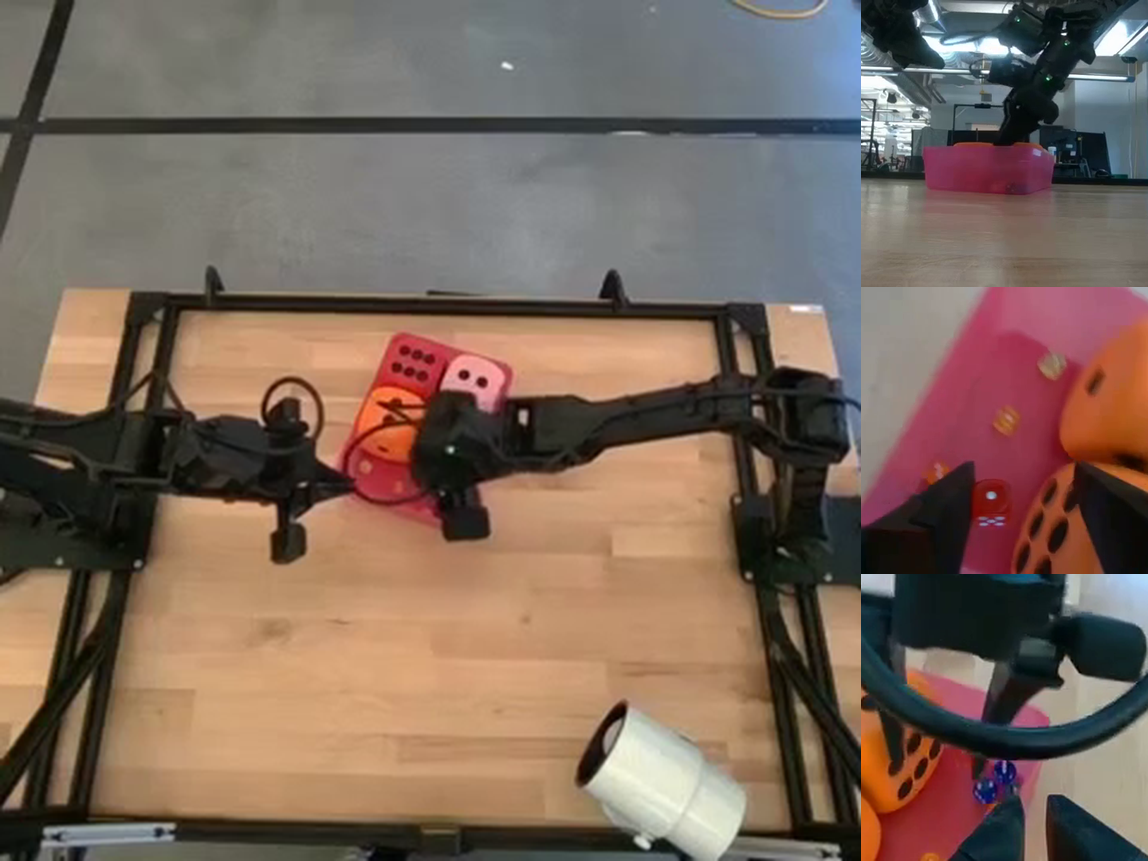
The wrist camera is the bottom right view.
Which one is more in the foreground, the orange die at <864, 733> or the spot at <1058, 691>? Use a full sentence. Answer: In the depth comparison of the orange die at <864, 733> and the spot at <1058, 691>, the closer one is the orange die at <864, 733>.
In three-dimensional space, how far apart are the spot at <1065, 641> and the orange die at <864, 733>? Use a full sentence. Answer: A straight line from the spot at <1065, 641> to the orange die at <864, 733> would be 12.8 centimeters long.
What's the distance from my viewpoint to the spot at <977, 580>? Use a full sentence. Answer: In camera coordinates, the spot at <977, 580> has a depth of 15.6 centimeters.
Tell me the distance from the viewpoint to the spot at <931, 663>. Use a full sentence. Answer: The spot at <931, 663> has a depth from the camera of 41.1 centimeters.
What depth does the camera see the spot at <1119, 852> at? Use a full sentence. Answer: Measured from the camera, the spot at <1119, 852> is 7.4 centimeters away.
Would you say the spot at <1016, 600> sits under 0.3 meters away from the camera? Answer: Yes
